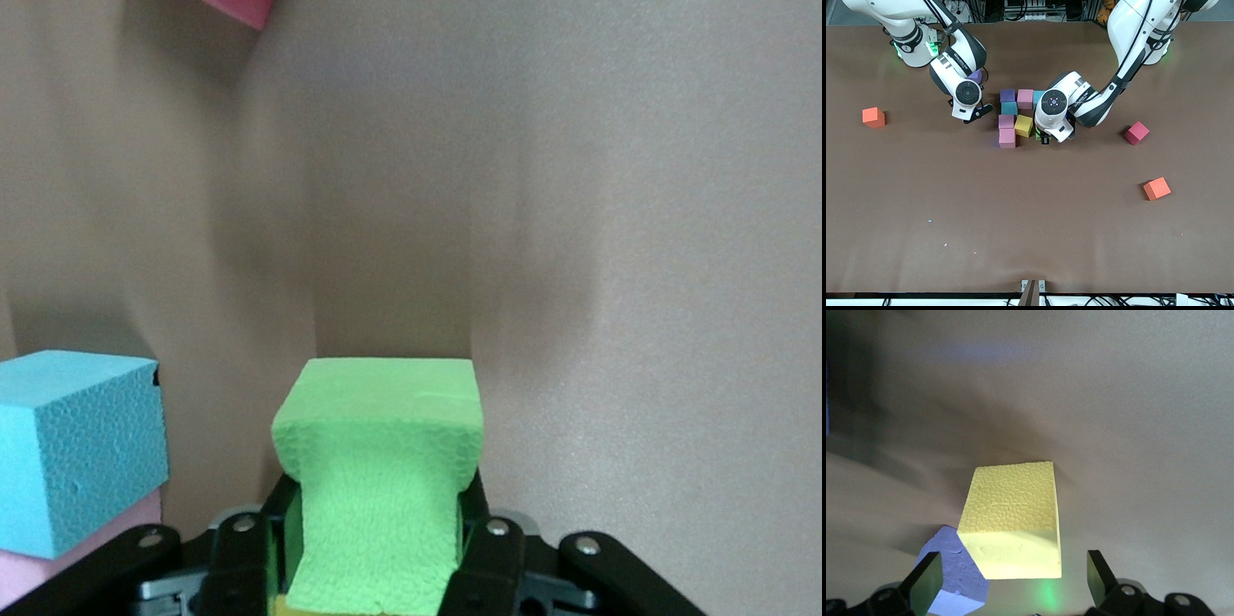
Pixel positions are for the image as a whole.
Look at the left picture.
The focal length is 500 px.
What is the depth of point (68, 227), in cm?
21.5
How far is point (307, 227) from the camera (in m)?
0.192
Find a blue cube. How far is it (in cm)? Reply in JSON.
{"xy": [77, 450], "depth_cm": 18.1}
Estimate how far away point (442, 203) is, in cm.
17.9
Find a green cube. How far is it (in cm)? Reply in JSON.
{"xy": [380, 487], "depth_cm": 14.3}
